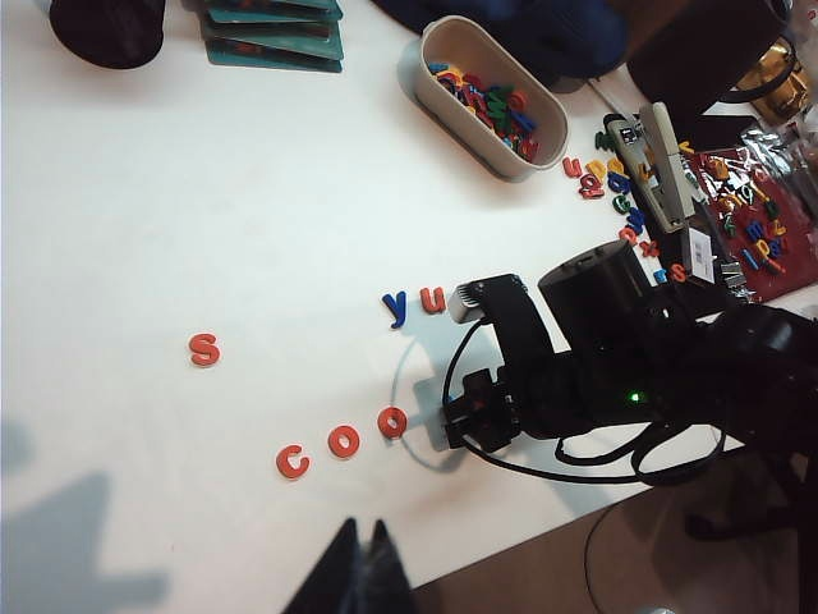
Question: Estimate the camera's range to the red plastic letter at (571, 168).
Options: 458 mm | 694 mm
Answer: 694 mm

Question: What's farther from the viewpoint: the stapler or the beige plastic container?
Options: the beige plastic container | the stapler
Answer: the stapler

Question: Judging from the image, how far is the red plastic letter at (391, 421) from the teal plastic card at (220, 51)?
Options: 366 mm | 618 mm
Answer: 366 mm

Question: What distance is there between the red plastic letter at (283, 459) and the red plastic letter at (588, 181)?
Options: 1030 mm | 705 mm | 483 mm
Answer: 483 mm

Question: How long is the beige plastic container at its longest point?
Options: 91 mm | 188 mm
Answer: 188 mm

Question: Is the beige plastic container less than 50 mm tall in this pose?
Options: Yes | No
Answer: Yes

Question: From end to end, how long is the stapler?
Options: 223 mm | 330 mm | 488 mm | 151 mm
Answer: 151 mm

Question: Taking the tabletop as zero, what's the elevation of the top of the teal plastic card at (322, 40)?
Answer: 16 mm

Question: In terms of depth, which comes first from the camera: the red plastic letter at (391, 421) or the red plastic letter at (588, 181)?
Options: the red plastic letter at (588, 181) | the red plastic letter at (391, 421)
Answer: the red plastic letter at (391, 421)

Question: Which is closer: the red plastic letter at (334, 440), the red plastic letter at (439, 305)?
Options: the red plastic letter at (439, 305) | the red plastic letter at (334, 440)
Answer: the red plastic letter at (334, 440)

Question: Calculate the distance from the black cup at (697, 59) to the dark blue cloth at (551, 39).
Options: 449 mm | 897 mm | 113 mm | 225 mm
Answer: 225 mm

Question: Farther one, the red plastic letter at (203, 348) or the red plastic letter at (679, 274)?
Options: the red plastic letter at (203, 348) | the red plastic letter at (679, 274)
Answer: the red plastic letter at (679, 274)

